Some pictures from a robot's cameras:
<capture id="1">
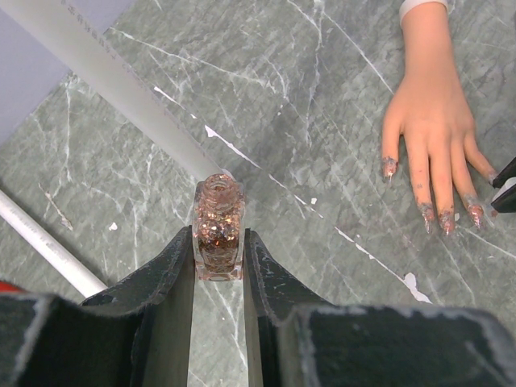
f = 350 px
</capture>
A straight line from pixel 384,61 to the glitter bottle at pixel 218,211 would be 37.8 cm long.
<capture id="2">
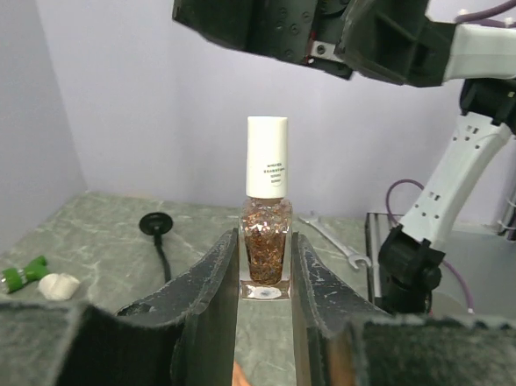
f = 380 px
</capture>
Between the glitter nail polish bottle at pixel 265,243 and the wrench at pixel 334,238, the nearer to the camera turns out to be the glitter nail polish bottle.
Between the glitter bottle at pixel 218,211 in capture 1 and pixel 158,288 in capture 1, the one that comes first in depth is pixel 158,288 in capture 1.
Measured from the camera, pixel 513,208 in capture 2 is 75.2 cm away.
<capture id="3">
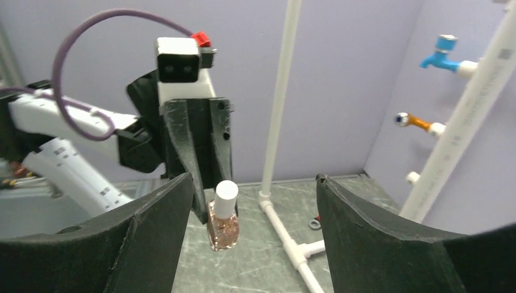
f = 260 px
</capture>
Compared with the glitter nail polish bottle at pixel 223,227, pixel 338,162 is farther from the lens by 77.1 cm.
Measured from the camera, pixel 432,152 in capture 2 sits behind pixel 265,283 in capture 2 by 61.7 cm.
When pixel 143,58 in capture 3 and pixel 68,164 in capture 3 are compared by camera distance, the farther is pixel 143,58 in capture 3.
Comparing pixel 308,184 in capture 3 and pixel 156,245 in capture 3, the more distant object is pixel 308,184 in capture 3.
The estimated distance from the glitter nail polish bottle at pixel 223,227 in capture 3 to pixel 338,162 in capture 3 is 83.1 cm.
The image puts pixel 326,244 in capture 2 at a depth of 77.9 cm.
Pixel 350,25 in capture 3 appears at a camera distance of 71.7 cm.
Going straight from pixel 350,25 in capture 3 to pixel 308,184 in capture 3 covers 49.9 cm.
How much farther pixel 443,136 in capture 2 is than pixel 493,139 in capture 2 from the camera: 26.7 cm.
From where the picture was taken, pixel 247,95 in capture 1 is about 45.9 cm away.
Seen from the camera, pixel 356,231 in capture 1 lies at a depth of 37.7 cm.
